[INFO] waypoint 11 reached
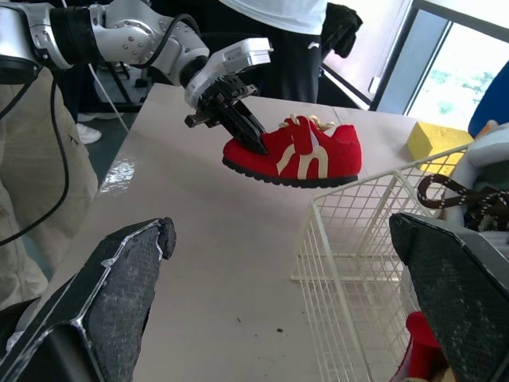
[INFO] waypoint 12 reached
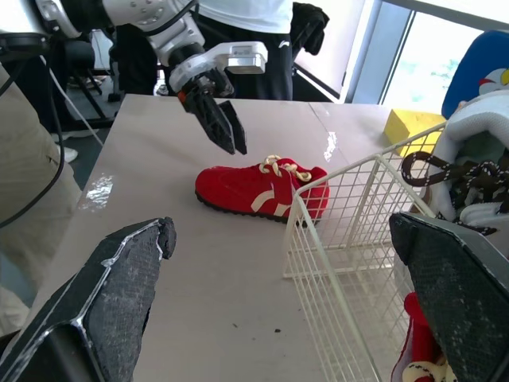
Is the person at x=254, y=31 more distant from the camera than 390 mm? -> yes
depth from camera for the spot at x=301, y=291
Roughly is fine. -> 301 mm
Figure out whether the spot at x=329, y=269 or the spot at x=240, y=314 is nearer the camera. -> the spot at x=329, y=269
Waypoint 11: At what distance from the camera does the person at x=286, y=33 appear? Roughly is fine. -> 887 mm
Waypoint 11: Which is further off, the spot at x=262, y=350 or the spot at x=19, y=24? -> the spot at x=19, y=24
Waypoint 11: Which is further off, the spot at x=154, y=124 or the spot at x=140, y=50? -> the spot at x=154, y=124
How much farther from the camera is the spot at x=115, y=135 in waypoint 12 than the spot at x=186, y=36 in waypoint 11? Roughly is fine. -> 153 mm
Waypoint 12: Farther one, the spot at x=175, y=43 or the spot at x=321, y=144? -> the spot at x=321, y=144
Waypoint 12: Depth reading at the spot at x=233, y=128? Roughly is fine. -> 388 mm
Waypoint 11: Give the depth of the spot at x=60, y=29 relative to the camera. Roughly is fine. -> 319 mm
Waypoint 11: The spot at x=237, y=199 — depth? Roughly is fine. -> 392 mm
